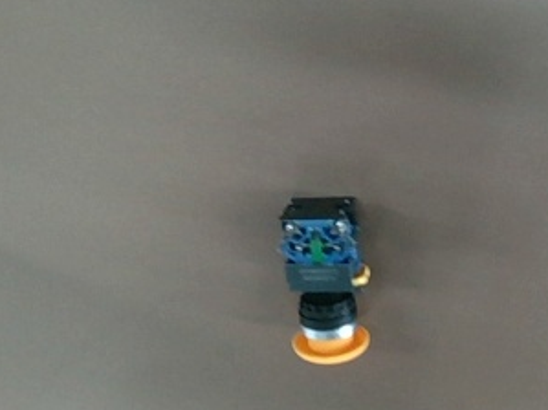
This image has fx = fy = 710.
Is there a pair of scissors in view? No, there are no scissors in view.
Range to point (x=61, y=163)? A rough figure will do. Around 15 inches.
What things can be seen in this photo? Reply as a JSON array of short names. ["push button switch", "plain grey-brown surface"]
Can you measure the yellow button near (x=319, y=279) to point (x=129, y=304)? A rough figure will do. Around 5 inches, point to point.
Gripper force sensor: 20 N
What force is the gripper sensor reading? 20 N
From where this photo was taken, how far away is point (x=433, y=264)? A rough figure will do. 14 inches or so.
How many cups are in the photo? None
